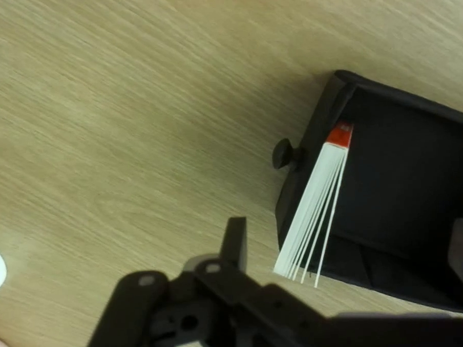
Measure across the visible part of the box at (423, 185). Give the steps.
True size ≈ 14.2 cm
Edge pixels: (383, 293), (453, 109)
Size in the image = √((453 − 383)² + (293 − 109)²) = 197 px
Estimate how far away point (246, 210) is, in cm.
32.9
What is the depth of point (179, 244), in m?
0.340
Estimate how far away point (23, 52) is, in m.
0.274
